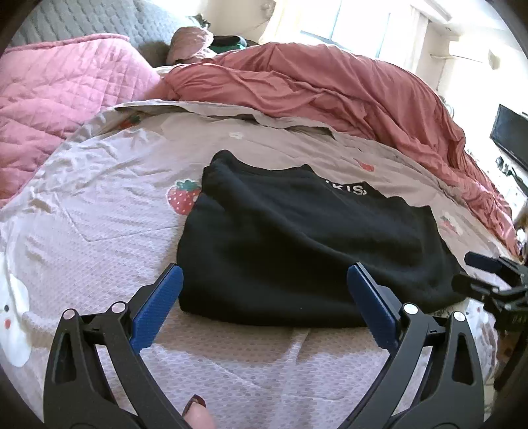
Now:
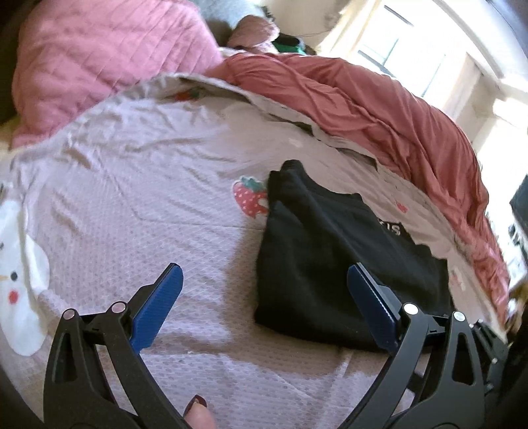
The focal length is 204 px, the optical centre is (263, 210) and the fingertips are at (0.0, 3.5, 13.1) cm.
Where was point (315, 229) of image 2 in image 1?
[236, 210]
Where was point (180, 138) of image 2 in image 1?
[120, 163]
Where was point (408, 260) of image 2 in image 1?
[373, 216]
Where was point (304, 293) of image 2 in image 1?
[228, 276]
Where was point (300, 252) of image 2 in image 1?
[218, 235]
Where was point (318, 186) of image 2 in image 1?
[253, 168]
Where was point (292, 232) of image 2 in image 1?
[209, 218]
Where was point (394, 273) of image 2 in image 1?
[350, 233]
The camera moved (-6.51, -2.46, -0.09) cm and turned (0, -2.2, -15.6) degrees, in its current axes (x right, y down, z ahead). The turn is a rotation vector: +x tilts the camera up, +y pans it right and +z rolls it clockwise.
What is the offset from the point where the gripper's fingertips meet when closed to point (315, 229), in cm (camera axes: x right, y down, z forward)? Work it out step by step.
Match in image 1: (236, 210)
Lens distortion: small
Corrected for the turn = (236, 210) rotated by (0, 2.2, 15.6) degrees = (245, 204)
Parallax in x = 245 − 315 = -70 px
Pixels from centre = 245 − 263 = -18 px
Depth = (focal length × move right − pixels from centre × move ahead) ÷ parallax = (204 × (-6.51) − (-18) × (-0.09)) ÷ (-70) = (-1328.04 − 1.62) ÷ (-70) = -1329.66 ÷ (-70) = 19.0 cm
Right of the camera ≈ 5.0 cm
Down from the camera ≈ 1.8 cm
From the fingertips = (right, down, depth) − fingertips = (5.0, 1.8, 19.0) − (0.0, 3.5, 13.1) = (5.0, -1.7, 5.9) cm
Between the fingers? no
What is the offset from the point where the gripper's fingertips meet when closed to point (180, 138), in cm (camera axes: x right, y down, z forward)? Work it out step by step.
Match in image 1: (120, 163)
Lens distortion: too large to triangulate
Estimated depth ≈ 26.0 cm
Right of the camera ≈ -11.9 cm
Down from the camera ≈ -10.4 cm
From the fingertips = (right, down, depth) − fingertips = (-11.9, -10.4, 26.0) − (0.0, 3.5, 13.1) = (-11.9, -13.9, 12.9) cm
Between the fingers? no
